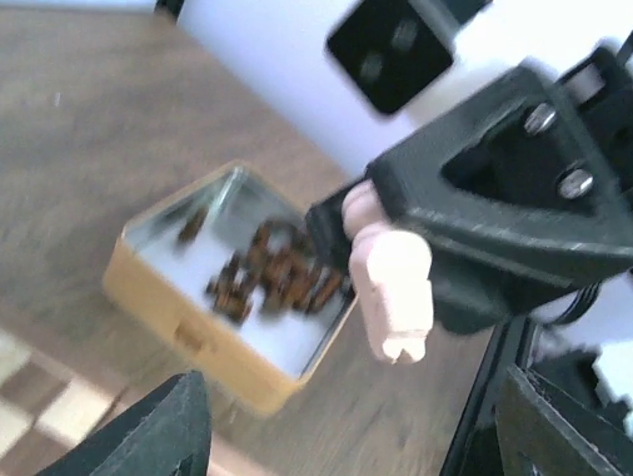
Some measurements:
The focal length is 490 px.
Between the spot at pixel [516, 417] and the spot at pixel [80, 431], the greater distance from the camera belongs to the spot at pixel [80, 431].
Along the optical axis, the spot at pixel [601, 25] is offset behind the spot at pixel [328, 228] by 0.45 m.
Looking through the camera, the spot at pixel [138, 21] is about 0.73 m away.
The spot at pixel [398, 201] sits 0.10 m from the camera.
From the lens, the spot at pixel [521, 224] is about 0.11 m away.
